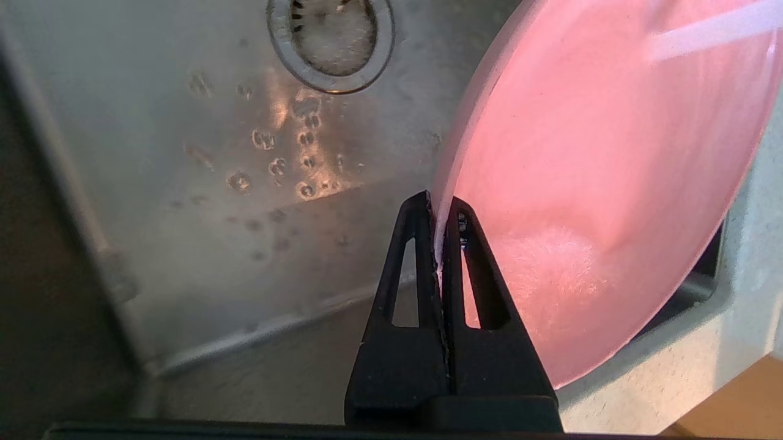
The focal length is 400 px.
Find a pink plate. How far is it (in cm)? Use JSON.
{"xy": [604, 139], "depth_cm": 18.5}
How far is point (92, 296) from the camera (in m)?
0.292
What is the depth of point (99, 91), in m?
0.294
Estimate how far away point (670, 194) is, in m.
0.211
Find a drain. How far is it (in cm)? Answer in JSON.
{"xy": [333, 34], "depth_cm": 37.1}
